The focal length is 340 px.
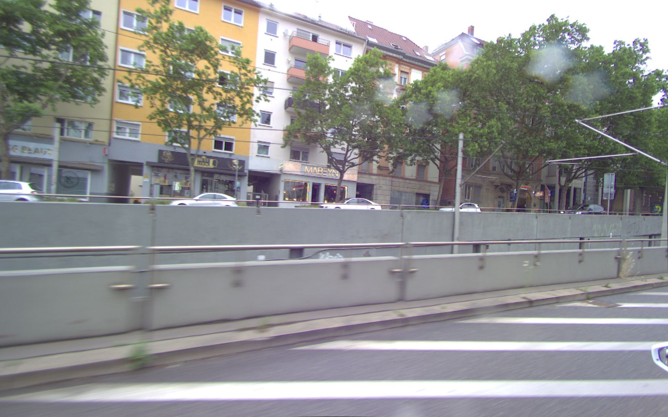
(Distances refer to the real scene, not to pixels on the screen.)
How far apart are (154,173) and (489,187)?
38238mm

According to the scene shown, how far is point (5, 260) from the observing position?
30.6 ft

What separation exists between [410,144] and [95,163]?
24.9 m

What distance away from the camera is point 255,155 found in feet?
104

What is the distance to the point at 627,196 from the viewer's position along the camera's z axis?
195 ft

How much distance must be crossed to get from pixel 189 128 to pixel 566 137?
3796cm

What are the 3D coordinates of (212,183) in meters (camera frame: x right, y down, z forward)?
(-10.87, -2.33, 30.11)

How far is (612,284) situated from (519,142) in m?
29.6

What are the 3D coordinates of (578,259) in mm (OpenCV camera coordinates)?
(5307, 1027, 7504)

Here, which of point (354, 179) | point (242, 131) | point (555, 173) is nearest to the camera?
point (242, 131)

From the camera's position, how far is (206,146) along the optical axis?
29.8 meters

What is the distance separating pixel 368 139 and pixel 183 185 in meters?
18.2

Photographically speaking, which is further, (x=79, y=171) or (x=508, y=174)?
(x=508, y=174)

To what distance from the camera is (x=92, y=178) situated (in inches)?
1041

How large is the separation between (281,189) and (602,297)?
2835 cm

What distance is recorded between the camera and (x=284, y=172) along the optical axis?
107 feet

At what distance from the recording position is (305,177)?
33654 millimetres

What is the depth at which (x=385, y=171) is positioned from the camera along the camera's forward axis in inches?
1474

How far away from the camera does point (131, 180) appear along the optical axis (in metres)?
46.5

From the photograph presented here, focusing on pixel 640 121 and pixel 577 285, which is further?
pixel 640 121

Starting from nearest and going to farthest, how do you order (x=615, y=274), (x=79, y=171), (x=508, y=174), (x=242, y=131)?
1. (x=615, y=274)
2. (x=79, y=171)
3. (x=242, y=131)
4. (x=508, y=174)

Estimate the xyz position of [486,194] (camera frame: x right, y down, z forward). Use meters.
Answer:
(19.33, -2.04, 44.05)
